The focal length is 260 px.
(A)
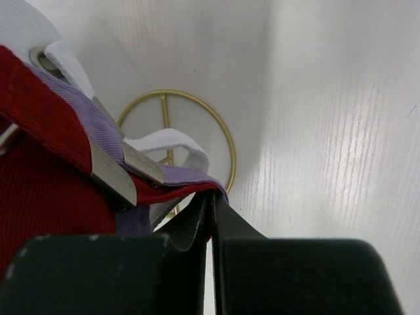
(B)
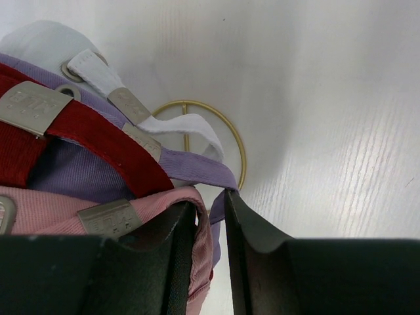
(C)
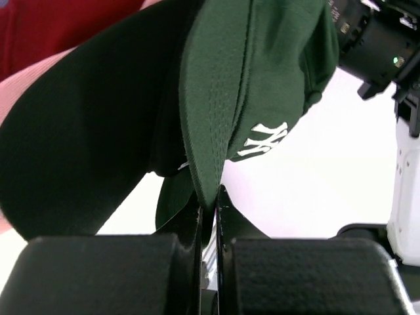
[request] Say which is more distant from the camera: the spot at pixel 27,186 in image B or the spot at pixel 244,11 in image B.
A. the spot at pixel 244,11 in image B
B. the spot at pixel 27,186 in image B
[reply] A
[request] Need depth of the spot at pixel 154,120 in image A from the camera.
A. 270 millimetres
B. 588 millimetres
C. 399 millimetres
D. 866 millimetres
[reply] A
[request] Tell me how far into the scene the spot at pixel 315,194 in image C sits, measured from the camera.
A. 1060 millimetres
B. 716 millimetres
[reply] B
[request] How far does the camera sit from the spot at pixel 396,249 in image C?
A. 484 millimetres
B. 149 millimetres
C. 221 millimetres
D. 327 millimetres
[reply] D
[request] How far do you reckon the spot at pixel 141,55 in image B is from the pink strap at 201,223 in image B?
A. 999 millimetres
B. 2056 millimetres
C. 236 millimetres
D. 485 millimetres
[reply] C
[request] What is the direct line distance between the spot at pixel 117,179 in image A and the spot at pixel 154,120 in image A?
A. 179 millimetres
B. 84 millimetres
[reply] A
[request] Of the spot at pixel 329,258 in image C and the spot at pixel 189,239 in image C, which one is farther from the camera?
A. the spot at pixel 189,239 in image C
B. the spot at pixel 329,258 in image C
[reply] A
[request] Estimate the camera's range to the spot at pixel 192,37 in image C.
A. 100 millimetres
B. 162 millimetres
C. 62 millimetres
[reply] A
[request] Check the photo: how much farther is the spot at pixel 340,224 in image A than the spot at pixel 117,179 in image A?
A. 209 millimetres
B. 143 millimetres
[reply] B
